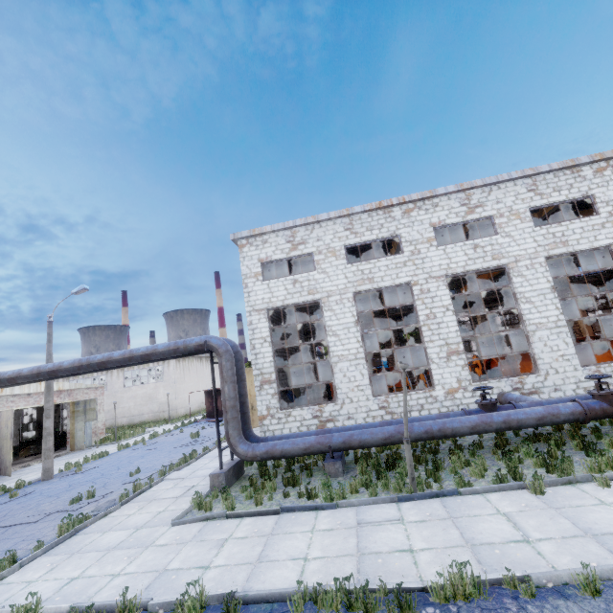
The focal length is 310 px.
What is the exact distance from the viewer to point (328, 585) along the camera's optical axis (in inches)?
191

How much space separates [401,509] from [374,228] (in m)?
12.4

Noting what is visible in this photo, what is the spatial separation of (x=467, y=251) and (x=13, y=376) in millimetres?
20552

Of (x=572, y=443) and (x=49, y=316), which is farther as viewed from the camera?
(x=49, y=316)

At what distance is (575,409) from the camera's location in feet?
30.2

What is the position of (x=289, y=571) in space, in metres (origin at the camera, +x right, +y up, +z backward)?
(-0.30, -4.80, -5.55)

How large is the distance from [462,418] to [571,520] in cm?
403

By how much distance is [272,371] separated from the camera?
15.3 m

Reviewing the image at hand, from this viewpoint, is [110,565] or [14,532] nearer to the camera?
[110,565]

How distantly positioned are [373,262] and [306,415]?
26.9 ft

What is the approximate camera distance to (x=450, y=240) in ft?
74.3

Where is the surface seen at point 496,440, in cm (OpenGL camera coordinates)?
(641, -450, -1033)

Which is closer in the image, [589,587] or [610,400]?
[589,587]

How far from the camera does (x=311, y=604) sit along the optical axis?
4.61 m

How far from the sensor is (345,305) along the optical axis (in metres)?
15.3

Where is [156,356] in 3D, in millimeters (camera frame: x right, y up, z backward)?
(-5712, -1916, -11680)

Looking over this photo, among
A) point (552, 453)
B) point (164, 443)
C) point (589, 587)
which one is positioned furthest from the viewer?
point (164, 443)

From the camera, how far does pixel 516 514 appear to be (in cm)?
620

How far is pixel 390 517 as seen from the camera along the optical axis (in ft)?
22.4

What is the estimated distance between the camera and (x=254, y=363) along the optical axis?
1551 centimetres

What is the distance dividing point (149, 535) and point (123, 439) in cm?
2413

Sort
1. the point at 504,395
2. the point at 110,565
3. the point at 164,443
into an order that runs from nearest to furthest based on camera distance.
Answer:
the point at 110,565 < the point at 504,395 < the point at 164,443

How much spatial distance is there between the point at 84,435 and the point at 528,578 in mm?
29844
